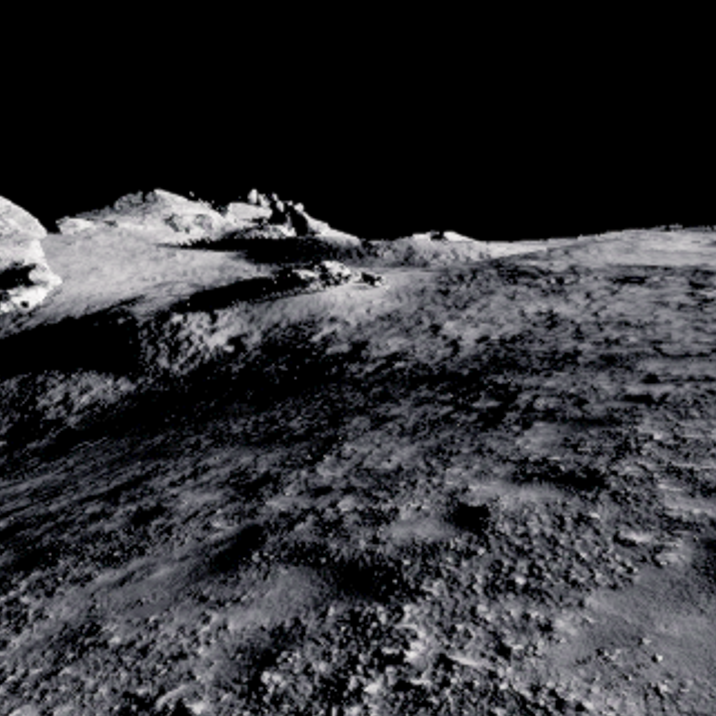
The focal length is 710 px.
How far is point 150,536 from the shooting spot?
717 centimetres

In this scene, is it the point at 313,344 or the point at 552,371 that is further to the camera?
the point at 313,344

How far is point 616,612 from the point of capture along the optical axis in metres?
3.38

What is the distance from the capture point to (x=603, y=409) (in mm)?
8288

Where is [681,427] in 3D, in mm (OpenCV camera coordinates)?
(3286, 701, 6752)

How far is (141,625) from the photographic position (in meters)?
4.78

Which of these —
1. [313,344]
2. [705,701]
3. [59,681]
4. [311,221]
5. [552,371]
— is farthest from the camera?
[311,221]

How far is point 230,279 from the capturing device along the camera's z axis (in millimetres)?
62738

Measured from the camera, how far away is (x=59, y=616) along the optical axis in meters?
5.39

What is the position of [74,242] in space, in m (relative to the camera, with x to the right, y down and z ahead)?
(-26.53, -10.75, 77.62)

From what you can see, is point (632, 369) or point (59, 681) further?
point (632, 369)

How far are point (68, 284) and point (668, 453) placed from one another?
59.0m

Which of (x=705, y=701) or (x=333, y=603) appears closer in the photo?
(x=705, y=701)

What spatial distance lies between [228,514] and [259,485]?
1100mm

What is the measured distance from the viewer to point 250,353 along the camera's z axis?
29.7 meters

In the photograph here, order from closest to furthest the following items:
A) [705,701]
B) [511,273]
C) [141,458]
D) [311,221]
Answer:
[705,701] → [141,458] → [511,273] → [311,221]

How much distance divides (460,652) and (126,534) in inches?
195

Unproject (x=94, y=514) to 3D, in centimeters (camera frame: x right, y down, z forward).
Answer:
(-298, 188, 896)

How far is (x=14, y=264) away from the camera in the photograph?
66006 mm

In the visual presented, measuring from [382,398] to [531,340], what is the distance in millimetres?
5871

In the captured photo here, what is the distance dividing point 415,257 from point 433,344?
44.9m

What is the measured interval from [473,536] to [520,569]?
0.79m

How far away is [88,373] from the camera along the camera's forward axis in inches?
1224
